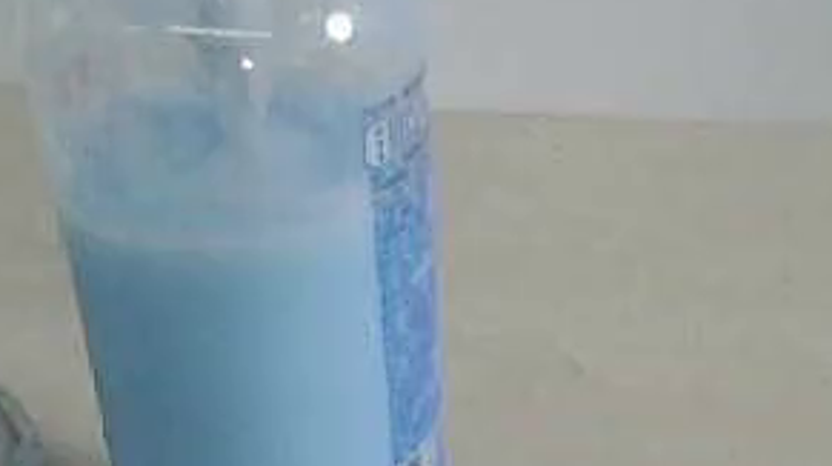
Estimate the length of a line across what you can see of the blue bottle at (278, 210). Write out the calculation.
Real span ≈ 8.3 cm
Endpoints: (63, 244), (436, 186)
Span in the image = √((436 − 63)² + (244 − 186)²) = 377 px
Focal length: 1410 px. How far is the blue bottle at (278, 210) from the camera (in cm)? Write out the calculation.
Distance from the camera = focal length × real span / span in the image = 1410 × 8.3 / 377 = 31.0 cm
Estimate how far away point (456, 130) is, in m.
0.647
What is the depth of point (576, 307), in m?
0.519
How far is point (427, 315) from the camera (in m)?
0.340
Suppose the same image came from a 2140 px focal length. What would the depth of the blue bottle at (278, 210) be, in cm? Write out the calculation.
Distance from the camera = focal length × real span / span in the image = 2140 × 8.3 / 377 = 47.1 cm
